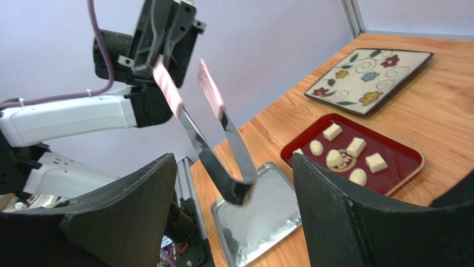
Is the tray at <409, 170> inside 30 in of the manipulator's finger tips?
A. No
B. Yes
B

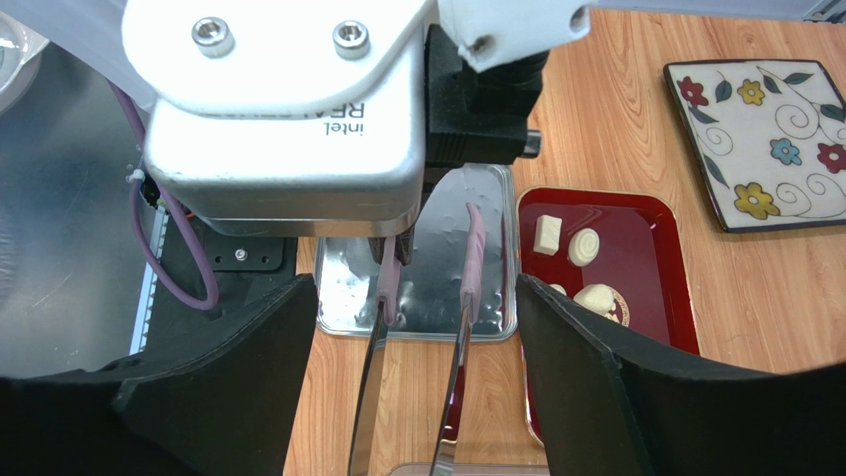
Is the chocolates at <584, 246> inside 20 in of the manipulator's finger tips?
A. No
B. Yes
B

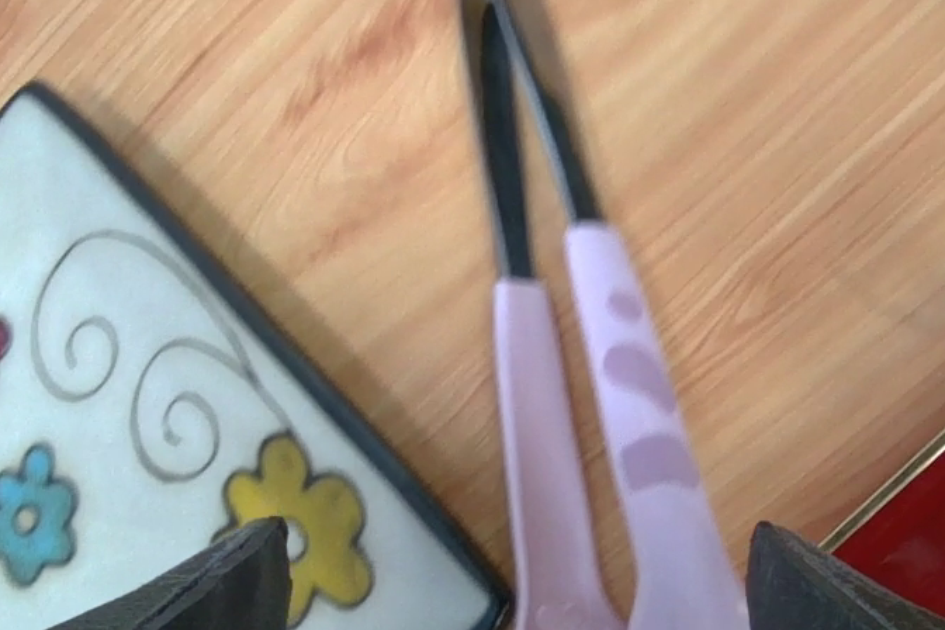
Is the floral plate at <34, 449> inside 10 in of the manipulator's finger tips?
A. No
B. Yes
B

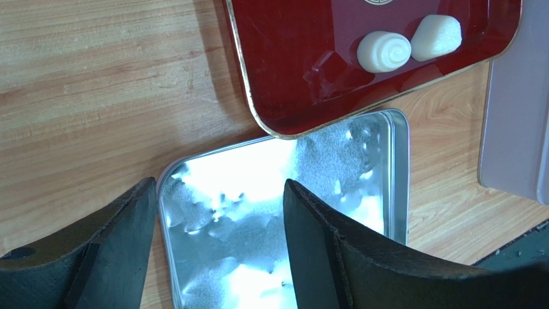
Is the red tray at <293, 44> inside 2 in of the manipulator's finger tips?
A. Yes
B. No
B

